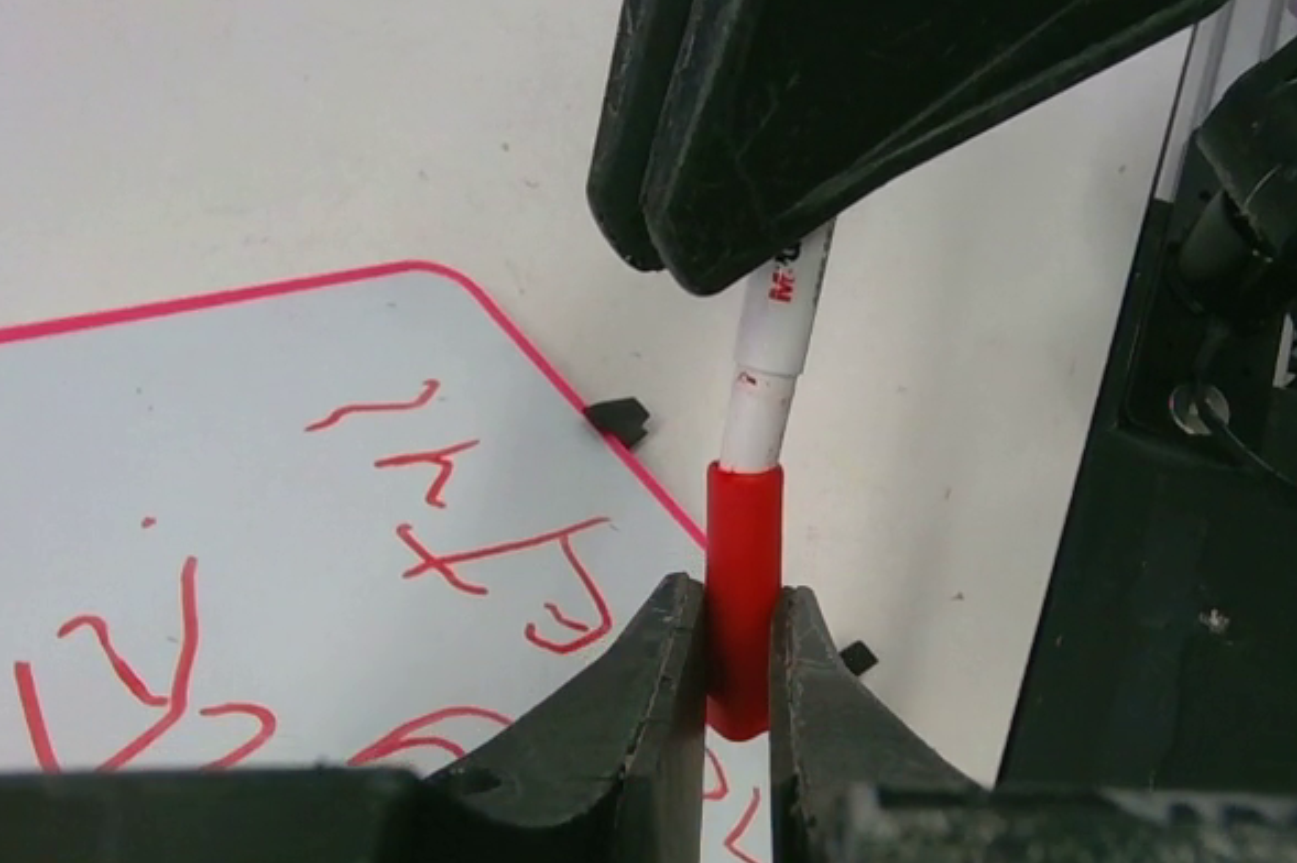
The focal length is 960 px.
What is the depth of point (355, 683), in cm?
29.4
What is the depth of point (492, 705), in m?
0.312
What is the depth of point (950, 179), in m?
0.516
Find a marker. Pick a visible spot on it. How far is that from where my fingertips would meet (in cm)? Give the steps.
Where the fingertips would meet: pixel (741, 604), depth ≈ 14.9 cm
Marker: pixel (782, 287), depth ≈ 11.6 cm
Ahead = object depth - fingertip depth = 11.6 - 14.9 = -3.3 cm
Right of the fingertips ≈ 0.6 cm
Down from the fingertips ≈ -4.2 cm
Straight-line distance = √(ahead² + right² + down²) = √((-3.3)² + 0.6² + (-4.2)²) = 5.4 cm
